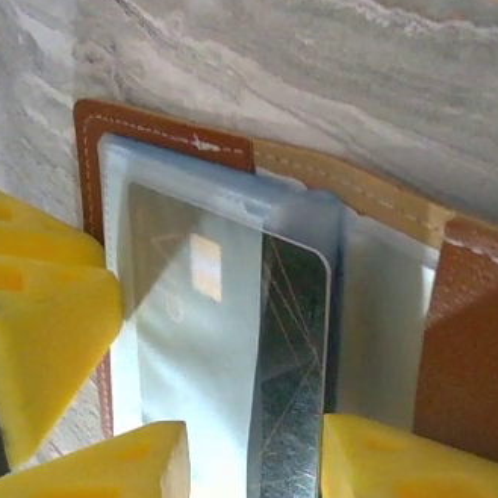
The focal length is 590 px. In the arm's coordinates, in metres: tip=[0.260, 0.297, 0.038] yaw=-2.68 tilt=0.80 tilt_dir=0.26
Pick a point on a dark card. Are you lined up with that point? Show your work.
Dark card: at (292, 357)
Going straight down, the gripper lands at: (299, 416)
Gap right in the picture ≈ -0.002 m
Gap up in the picture ≈ 0.010 m
Picture right, in the arm's axes = (cos(yaw), sin(yaw)) = (cos(-2.68), sin(-2.68)) = (-0.895, -0.445)
Picture up, in the arm's axes = (-sin(yaw), cos(yaw)) = (0.445, -0.895)
Move = gap right · picture right + gap up · picture up = -0.002 · (-0.895, -0.445) + 0.010 · (0.445, -0.895) = (0.006, -0.008) m
New position = tip + move = (0.260, 0.297) + (0.006, -0.008) = (0.266, 0.289) m
Distance to move = √(0.006² + (-0.008)²) = 0.010 m
Lined up (within 0.02 m)? 0.010 < 0.02, so yes
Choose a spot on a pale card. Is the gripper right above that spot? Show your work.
Pale card: at (194, 312)
Going straight down, the gripper lands at: (299, 416)
Gap right in the picture ≈ -0.027 m
Gap up in the picture ≈ 0.010 m
Picture right, in the arm's axes = (cos(yaw), sin(yaw)) = (cos(-2.68), sin(-2.68)) = (-0.895, -0.445)
Picture up, in the arm's axes = (-sin(yaw), cos(yaw)) = (0.445, -0.895)
Move = gap right · picture right + gap up · picture up = -0.027 · (-0.895, -0.445) + 0.010 · (0.445, -0.895) = (0.029, 0.003) m
New position = tip + move = (0.260, 0.297) + (0.029, 0.003) = (0.289, 0.300) m
Distance to move = √(0.029² + 0.003²) = 0.029 m
Lined up (within 0.02 m)? 0.029 ≥ 0.02, so no
